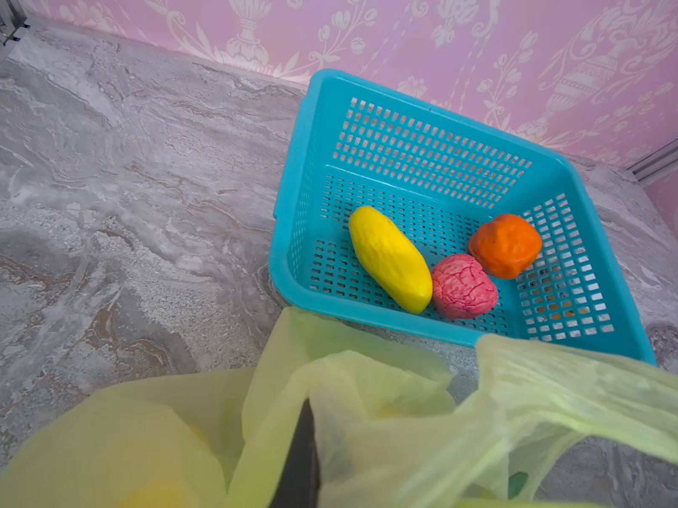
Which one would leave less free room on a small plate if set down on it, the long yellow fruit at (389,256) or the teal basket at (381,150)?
the teal basket
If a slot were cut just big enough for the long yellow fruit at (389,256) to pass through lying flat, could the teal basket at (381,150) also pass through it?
no
